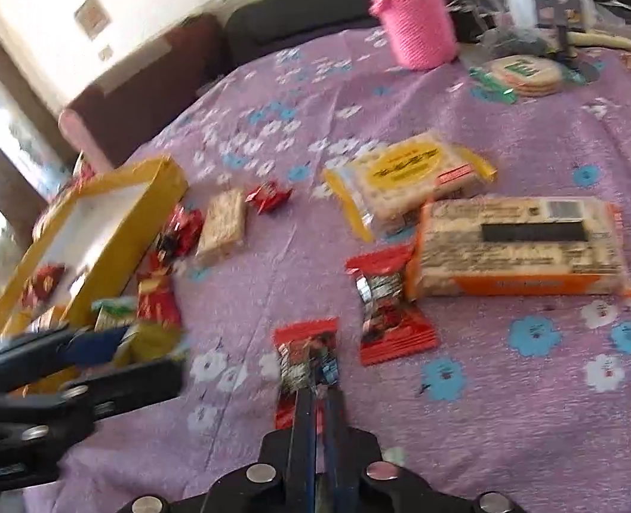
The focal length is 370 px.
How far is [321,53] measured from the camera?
0.580m

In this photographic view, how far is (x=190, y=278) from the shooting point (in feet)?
0.906

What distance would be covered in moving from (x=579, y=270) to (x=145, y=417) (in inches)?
10.15

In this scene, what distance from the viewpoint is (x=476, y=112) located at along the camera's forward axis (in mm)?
280

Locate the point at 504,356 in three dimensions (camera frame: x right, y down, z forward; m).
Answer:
(0.087, 0.043, 0.147)

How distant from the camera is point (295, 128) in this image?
37.2 cm

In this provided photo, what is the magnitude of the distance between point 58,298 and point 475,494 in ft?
1.424

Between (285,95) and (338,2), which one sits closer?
(285,95)

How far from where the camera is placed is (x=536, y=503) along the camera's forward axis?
0.319 feet

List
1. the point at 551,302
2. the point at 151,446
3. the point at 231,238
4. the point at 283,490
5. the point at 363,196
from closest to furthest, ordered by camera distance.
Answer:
the point at 283,490
the point at 551,302
the point at 151,446
the point at 363,196
the point at 231,238

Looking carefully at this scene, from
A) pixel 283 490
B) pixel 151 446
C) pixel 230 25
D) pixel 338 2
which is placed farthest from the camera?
pixel 230 25

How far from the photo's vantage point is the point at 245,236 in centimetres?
28.3

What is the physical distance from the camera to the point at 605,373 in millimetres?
118

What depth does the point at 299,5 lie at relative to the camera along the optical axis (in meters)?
1.331

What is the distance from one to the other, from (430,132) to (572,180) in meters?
0.109

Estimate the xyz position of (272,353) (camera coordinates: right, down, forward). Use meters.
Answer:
(-0.024, 0.054, 0.198)

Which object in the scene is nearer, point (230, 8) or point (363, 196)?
point (363, 196)

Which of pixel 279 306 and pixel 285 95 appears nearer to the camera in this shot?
pixel 279 306

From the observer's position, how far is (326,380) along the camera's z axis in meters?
0.170

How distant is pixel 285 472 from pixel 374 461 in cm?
2.2

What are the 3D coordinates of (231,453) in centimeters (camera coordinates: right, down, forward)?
(-4.3, 9.9, 16.3)

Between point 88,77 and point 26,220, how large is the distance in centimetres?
129.0

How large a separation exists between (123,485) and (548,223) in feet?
0.924
